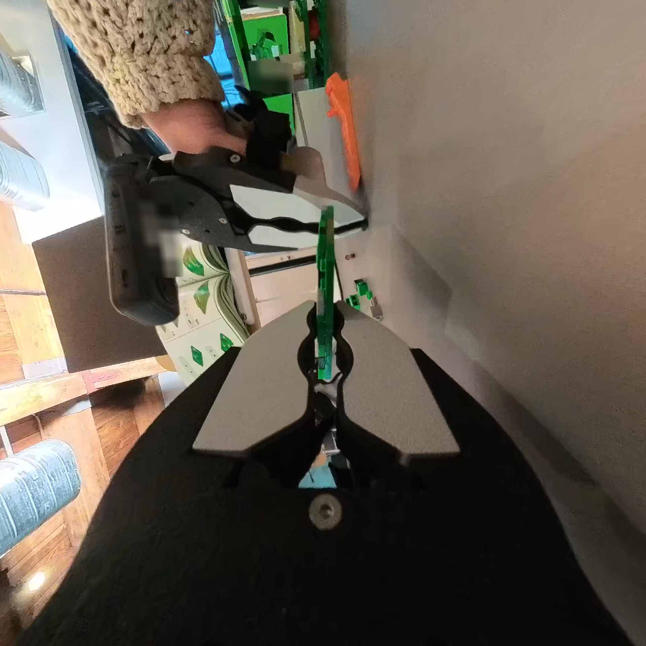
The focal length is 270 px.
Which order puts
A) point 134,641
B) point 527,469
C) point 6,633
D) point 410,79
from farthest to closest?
point 6,633 → point 410,79 → point 527,469 → point 134,641

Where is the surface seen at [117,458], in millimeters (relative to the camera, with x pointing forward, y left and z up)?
(3300, 2501, -1645)

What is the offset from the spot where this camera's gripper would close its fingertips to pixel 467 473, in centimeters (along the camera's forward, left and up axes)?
(-8.5, -3.1, -4.2)

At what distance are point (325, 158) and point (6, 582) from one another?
3674 mm

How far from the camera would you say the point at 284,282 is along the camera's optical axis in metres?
3.937

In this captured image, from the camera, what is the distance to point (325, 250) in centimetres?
10.3

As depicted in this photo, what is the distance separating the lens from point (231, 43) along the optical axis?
3.284 m

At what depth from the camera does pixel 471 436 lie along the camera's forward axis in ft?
0.219

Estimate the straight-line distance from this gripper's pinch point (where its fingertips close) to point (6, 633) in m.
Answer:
3.763

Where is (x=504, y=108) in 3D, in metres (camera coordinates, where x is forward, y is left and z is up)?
(0.066, -0.044, 0.052)

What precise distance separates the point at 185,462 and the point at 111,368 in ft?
10.465

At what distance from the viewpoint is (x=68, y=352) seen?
580mm

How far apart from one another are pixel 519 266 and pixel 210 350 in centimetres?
47.0

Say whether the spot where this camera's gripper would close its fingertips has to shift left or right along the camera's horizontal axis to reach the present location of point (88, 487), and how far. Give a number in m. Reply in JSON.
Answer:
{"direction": "left", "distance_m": 2.219}

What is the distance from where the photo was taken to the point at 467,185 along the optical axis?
0.279 feet

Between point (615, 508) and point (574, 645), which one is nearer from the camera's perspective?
point (574, 645)

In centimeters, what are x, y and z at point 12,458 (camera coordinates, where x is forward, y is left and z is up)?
(163.0, 186.4, -81.6)

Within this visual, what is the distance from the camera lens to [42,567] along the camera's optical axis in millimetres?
2309

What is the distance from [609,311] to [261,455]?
0.079 metres

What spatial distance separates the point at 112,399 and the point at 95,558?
4353 mm

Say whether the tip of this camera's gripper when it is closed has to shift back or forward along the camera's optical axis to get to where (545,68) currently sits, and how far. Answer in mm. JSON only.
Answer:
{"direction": "back", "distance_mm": 89}

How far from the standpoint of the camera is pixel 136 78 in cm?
17.0

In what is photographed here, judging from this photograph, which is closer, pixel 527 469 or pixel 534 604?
pixel 534 604

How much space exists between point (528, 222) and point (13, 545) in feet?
8.385

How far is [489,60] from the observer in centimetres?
6.8

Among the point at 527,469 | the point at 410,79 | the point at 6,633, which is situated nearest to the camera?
the point at 527,469
